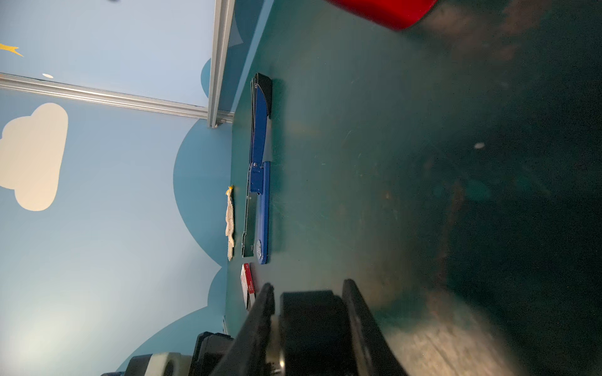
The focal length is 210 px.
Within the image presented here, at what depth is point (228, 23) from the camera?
0.381 m

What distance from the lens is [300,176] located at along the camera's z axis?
23.0 cm

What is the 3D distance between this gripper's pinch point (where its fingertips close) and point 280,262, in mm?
193

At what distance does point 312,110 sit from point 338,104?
47 mm

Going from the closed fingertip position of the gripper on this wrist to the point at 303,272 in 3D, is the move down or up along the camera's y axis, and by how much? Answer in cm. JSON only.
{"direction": "down", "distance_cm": 4.4}

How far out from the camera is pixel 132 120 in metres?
0.758

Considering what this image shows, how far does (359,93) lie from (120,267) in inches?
35.46

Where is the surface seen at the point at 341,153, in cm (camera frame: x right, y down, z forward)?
(3.0, -1.3, 16.2)

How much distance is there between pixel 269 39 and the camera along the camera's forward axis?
385 mm

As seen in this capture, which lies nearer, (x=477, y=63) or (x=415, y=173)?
(x=477, y=63)

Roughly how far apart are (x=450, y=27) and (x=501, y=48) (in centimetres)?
2.6

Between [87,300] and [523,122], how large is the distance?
39.62 inches

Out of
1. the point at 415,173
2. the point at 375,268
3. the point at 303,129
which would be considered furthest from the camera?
the point at 303,129

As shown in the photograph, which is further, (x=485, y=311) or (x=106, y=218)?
(x=106, y=218)

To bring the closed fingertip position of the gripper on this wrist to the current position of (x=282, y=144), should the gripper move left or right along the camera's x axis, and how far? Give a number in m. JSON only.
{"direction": "left", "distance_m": 0.028}

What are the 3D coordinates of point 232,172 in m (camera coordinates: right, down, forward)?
(-0.260, 0.000, 0.780)

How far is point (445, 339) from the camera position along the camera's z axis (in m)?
0.089

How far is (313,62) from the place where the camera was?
215mm

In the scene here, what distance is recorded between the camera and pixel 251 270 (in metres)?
0.423

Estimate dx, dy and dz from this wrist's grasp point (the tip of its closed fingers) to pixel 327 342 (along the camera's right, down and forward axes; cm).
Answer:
(1.0, 0.5, -2.2)

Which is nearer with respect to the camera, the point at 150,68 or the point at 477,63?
the point at 477,63

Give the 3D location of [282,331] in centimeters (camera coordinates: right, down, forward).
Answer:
(-0.7, 5.2, 7.4)

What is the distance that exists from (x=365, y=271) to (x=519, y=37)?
0.406 feet

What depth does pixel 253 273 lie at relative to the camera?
16.07 inches

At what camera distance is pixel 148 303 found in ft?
2.306

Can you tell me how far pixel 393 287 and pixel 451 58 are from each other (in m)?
0.108

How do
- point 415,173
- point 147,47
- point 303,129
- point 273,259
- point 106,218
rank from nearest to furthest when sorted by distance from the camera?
point 415,173 < point 303,129 < point 273,259 < point 147,47 < point 106,218
